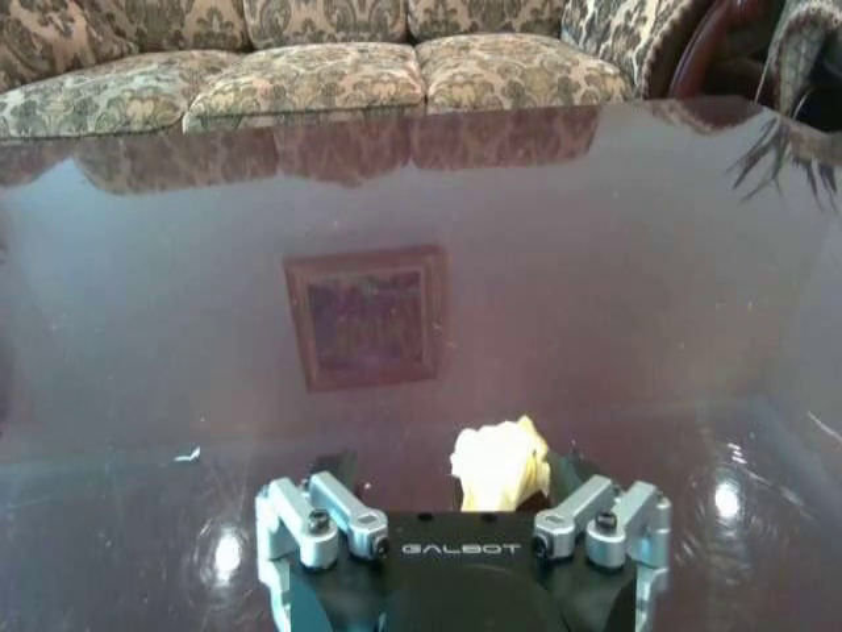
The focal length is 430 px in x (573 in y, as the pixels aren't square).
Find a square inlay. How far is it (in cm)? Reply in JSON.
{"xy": [366, 317], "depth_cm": 35.3}
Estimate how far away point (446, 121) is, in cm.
67.8
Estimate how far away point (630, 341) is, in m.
0.320
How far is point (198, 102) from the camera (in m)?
1.004
